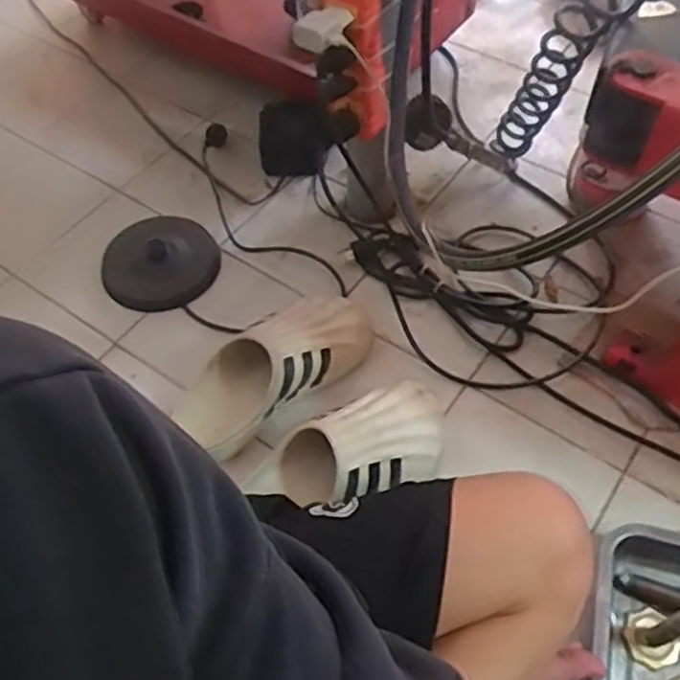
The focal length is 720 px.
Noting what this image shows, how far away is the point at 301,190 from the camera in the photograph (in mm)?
1036

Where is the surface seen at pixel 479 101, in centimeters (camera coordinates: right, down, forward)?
(23.2, -39.8, 119.7)

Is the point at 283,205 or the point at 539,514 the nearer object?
the point at 539,514

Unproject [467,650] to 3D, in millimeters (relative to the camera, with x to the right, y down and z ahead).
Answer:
(96, 234, 541)

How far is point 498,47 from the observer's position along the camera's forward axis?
1253 millimetres

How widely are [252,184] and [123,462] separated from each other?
85.7 cm

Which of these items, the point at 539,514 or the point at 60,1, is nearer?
the point at 539,514

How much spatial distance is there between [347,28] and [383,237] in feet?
1.010

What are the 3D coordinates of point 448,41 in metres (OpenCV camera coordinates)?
(0.180, -0.493, 1.187)

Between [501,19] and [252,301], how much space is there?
0.770m

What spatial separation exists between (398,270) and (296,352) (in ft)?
0.751

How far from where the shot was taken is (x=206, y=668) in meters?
0.253

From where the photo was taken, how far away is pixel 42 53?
1.115 m

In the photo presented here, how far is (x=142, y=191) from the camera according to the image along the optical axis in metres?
1.011

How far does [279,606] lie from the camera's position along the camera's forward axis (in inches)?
10.68

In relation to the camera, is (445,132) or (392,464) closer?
(392,464)

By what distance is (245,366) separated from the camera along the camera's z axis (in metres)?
0.788

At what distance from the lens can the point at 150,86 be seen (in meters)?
1.137

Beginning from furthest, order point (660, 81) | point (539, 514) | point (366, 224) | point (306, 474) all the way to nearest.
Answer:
point (366, 224), point (306, 474), point (660, 81), point (539, 514)

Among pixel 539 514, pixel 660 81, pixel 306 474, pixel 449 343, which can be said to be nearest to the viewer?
pixel 539 514

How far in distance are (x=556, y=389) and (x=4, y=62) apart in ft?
3.068

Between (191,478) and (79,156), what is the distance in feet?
2.882

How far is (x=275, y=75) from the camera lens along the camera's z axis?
103.4 cm
